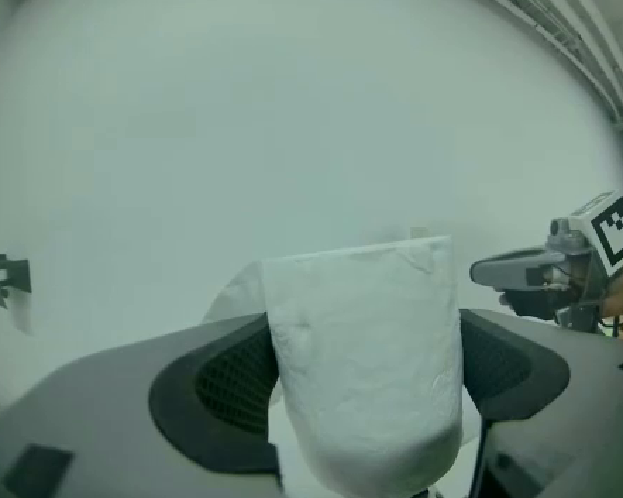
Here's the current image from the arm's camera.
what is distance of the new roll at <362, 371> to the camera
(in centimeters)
Around 7.9 centimeters.
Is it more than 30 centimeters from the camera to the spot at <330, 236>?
Yes.
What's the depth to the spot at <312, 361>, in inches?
Around 3.3 inches.
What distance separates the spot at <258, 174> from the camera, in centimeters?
Around 46.7 centimeters.
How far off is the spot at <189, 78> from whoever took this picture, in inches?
Around 17.1 inches.
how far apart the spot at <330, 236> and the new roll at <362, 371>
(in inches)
Around 16.4 inches.
